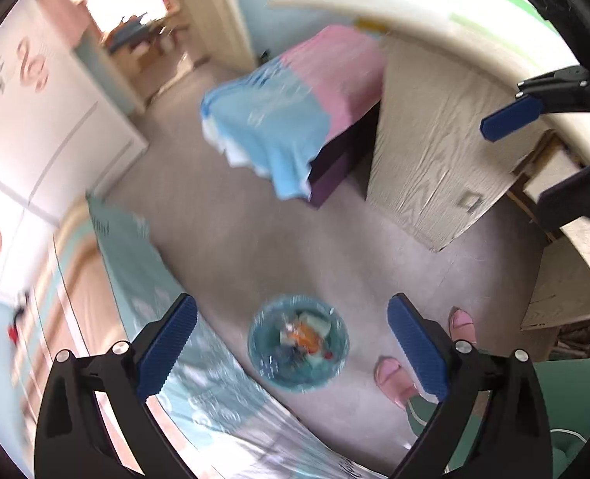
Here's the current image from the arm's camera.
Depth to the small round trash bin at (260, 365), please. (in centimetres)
53.4 cm
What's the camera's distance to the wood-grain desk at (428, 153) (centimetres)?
47.0 cm
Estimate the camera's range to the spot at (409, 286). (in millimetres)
776 mm
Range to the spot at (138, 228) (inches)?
33.0 in
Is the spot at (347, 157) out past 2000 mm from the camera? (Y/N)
N
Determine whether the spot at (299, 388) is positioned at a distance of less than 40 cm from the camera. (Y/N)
N
